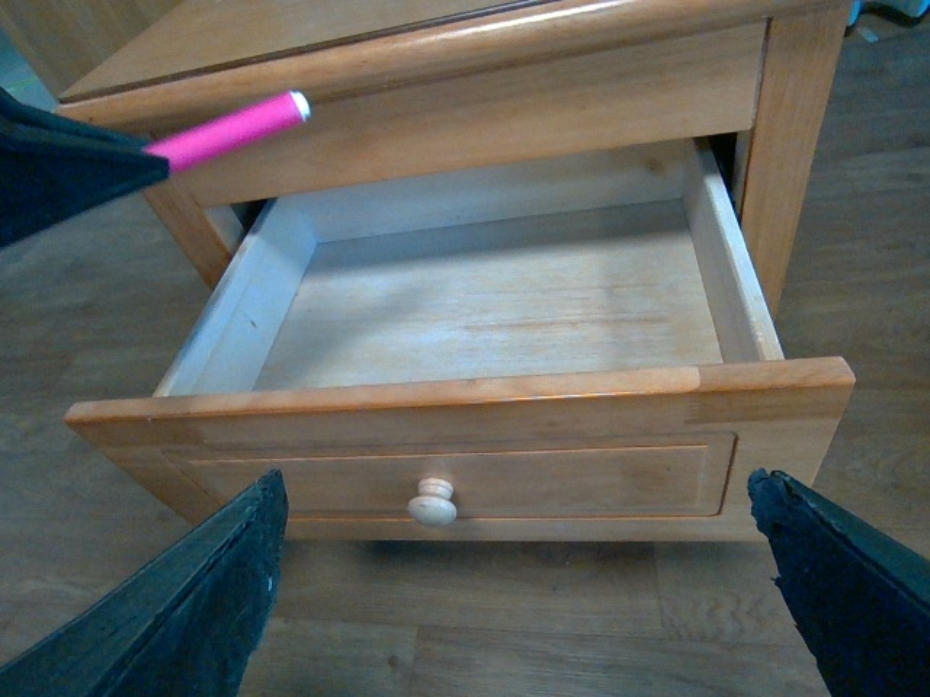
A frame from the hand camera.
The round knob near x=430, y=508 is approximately 2 cm in width.
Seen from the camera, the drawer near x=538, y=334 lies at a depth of 41 cm.
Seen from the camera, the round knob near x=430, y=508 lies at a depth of 29 cm.
